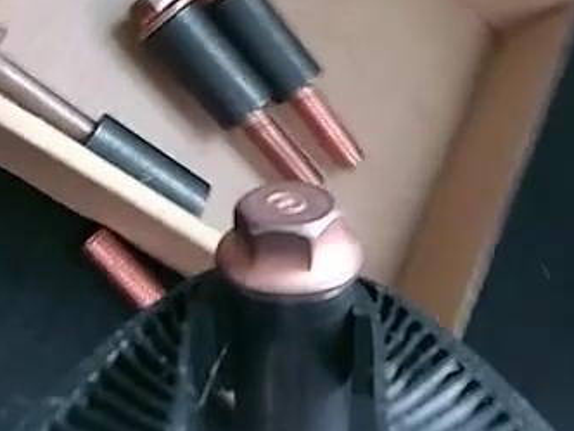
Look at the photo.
Operator: Give the depth of the black sleeve at pixel (286,352) relative to the camera.
Robot: Estimated at 12.0 cm.
Operator: Give the depth of pixel (197,28) relative to the camera.
Robot: Estimated at 22.1 cm.
Operator: Give the depth of pixel (11,215) relative to the camera.
Robot: Estimated at 20.9 cm.
Operator: Give the depth of pixel (248,336) relative to the camera.
Robot: Estimated at 12.1 cm.
Operator: Give the depth of pixel (21,392) relative to the camera.
Robot: Estimated at 20.5 cm.
Operator: Give the depth of pixel (398,128) relative to the camera.
Robot: Estimated at 26.7 cm.
